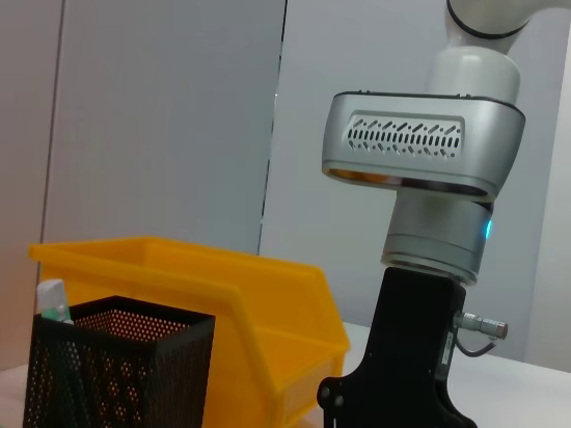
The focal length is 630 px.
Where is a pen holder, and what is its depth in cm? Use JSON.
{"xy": [113, 384], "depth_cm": 31.9}
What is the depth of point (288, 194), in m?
0.94
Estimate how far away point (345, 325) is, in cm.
84.4
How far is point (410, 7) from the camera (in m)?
0.91
